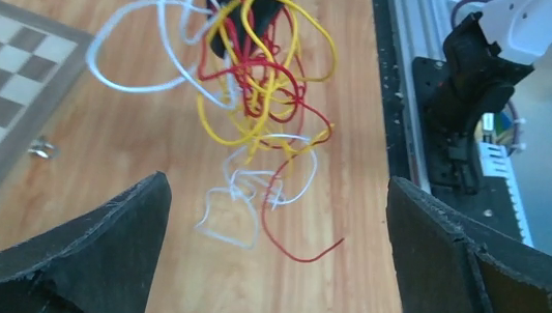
1. Quick check: how far is the surface at (484, 239) from the surface at (401, 132)? I need it in centimeters.
49.1 centimetres.
2. Please determine how far apart the surface at (375, 197) and the surface at (87, 56) are. I need it in centimeters.
35.6 centimetres.
3. How far would I have to move to get from the surface at (176, 123) to the surface at (186, 62) in a straight line? I need it in centimeters.
9.2 centimetres.
4. The surface at (375, 197) is how far from the camera? I need it in centimeters.
50.5 centimetres.
5. Estimate the depth separation of the surface at (401, 132) relative to the surface at (484, 239). I need it in centimeters.
47.5 centimetres.
